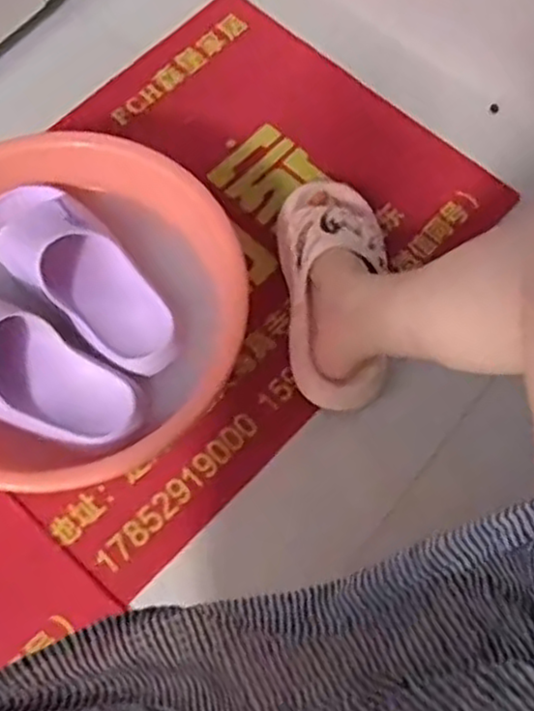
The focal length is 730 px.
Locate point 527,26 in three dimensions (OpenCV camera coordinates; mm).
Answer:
(303, -383, 865)

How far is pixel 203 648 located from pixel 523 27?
779 mm

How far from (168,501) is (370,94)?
23.49 inches

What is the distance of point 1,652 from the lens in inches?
27.54

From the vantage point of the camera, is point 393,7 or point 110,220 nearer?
point 110,220

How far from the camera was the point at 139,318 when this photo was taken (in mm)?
728

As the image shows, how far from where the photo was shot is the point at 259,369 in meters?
0.811

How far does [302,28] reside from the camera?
3.410ft

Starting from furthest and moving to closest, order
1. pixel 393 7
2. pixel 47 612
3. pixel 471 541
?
pixel 393 7 > pixel 47 612 > pixel 471 541

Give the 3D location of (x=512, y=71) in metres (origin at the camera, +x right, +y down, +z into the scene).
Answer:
(0.303, -0.352, 0.919)

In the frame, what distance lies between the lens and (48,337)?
0.705 m

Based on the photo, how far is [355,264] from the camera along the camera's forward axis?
76.0 cm

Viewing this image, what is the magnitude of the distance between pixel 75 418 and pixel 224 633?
296 mm

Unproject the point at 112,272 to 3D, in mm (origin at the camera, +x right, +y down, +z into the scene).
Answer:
(-155, -83, 728)

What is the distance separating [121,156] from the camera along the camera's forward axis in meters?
0.749

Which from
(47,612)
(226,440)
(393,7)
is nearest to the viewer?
(47,612)

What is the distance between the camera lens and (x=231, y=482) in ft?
2.549

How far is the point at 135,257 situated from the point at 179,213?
7.1 centimetres

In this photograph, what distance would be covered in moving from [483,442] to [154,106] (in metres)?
0.586

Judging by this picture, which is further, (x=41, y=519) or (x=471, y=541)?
(x=41, y=519)

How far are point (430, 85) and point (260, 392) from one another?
0.504 metres

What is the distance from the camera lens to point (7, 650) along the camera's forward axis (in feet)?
2.300

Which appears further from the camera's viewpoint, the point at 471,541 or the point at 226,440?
the point at 226,440
